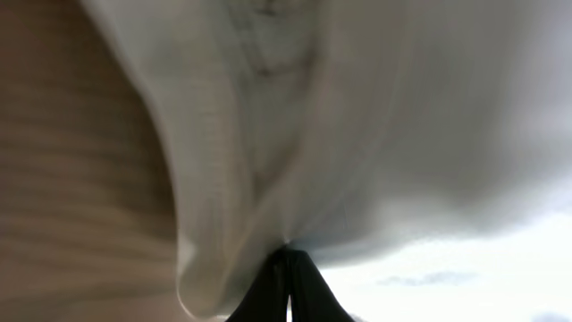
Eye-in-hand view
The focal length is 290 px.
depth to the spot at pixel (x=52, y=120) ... 7.2 cm.
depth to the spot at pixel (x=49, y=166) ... 7.7 cm.
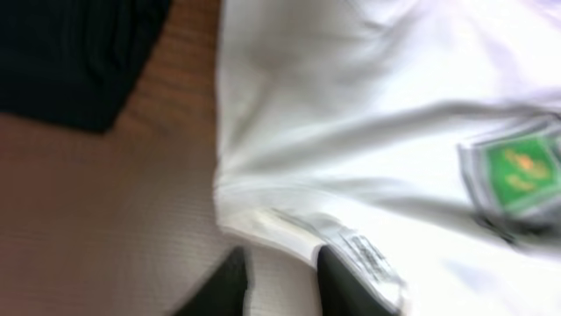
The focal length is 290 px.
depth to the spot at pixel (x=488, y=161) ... 22.1 cm.
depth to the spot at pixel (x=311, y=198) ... 20.7 cm.
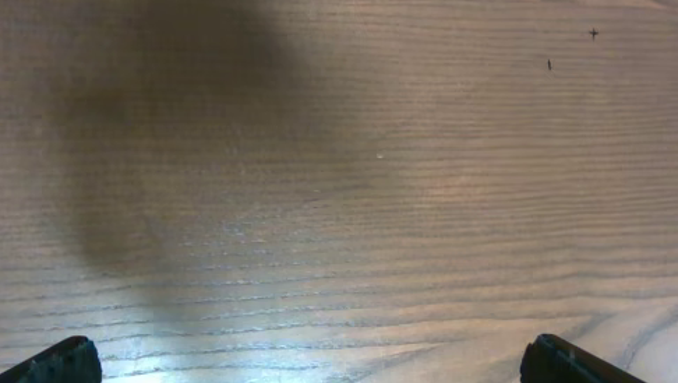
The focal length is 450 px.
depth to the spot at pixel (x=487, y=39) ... 24.9 cm.
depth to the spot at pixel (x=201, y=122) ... 20.0 cm.
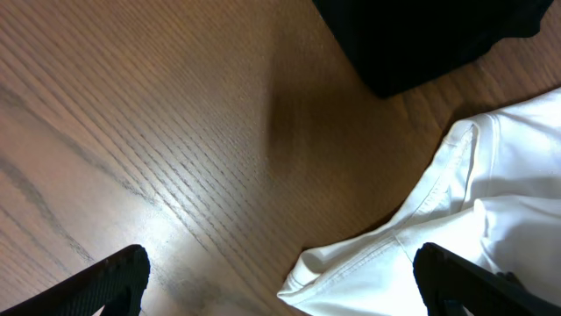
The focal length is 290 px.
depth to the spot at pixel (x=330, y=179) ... 21.9 cm.
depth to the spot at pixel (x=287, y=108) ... 20.9 cm.
